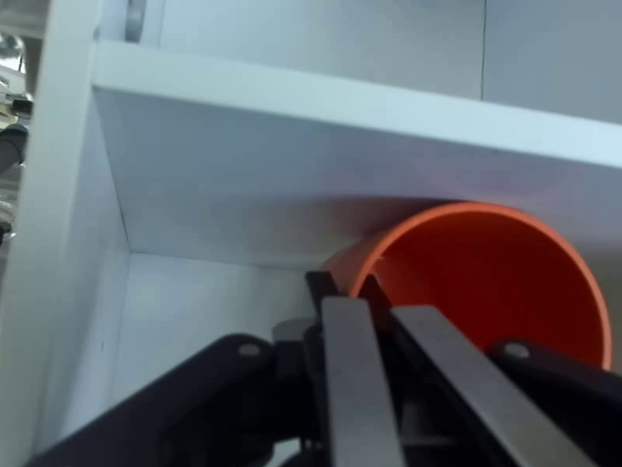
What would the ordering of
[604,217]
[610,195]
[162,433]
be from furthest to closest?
[604,217] > [610,195] > [162,433]

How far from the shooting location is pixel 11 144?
1.536m

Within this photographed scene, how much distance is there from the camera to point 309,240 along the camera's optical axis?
0.825 feet

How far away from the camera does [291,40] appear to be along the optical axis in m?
0.417

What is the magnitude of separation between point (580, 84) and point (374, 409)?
1.040 ft

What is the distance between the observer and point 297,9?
42.0 cm

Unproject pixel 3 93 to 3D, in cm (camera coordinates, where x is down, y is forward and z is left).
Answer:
(-48.6, 186.6, 106.2)

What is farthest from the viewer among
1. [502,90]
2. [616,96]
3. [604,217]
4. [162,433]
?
[502,90]

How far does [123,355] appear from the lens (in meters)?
0.346

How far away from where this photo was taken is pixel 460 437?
0.104 metres

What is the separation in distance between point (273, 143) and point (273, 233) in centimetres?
11.8

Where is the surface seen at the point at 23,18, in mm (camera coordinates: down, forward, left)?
(-46, 116, 62)

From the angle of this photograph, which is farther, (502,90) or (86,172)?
(502,90)

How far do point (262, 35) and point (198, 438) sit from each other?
36.4 cm

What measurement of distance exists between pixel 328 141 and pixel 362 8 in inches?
13.62

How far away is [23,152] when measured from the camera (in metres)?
1.558

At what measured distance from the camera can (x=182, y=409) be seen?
0.309 ft

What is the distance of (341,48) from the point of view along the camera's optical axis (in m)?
0.426

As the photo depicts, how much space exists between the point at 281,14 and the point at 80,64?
0.349 meters

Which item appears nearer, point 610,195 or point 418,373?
point 418,373

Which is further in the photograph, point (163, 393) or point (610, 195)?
point (610, 195)

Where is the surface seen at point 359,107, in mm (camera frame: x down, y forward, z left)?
(-24, 113, -9)

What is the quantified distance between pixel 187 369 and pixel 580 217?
0.123 metres
